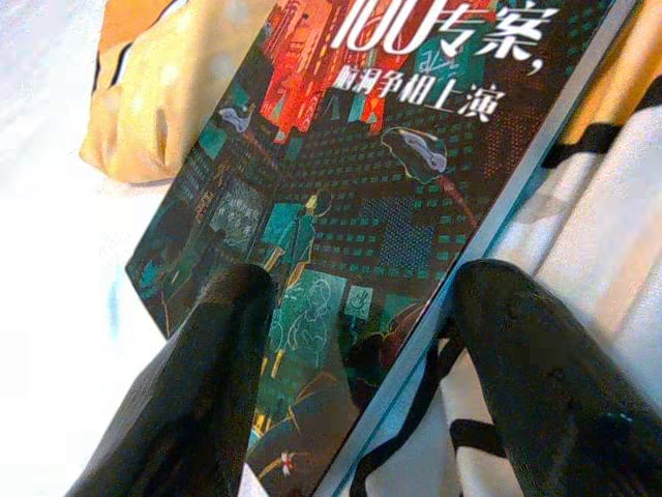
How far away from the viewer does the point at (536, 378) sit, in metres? 0.069 m.
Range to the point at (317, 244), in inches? 5.1 in.
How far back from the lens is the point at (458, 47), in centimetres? 11.4 cm.
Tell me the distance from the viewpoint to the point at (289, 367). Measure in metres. 0.119 m.
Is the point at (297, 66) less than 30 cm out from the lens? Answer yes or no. Yes.
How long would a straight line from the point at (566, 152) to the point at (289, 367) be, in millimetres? 89 mm.
